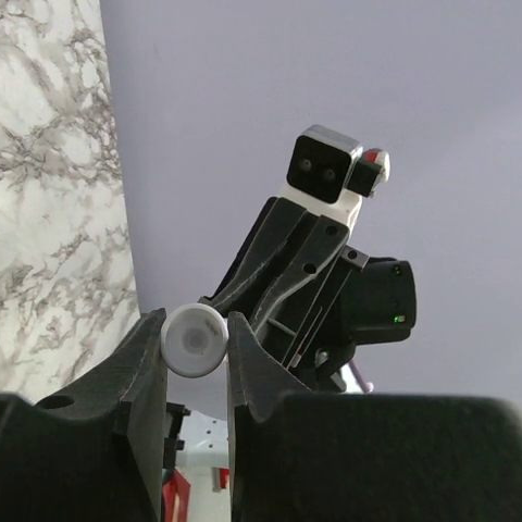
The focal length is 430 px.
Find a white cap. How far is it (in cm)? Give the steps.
Pixel: (194, 331)
Edges: (194, 303), (194, 377)
Size in the image = 377 - 303 = 74 px
Actual size ~ 2.0 cm
Depth = focal length * actual size / size in the image = 430 * 2.0 / 74 = 11.6 cm
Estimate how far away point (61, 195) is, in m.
0.561
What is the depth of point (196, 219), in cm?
79.3
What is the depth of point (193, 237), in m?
0.806
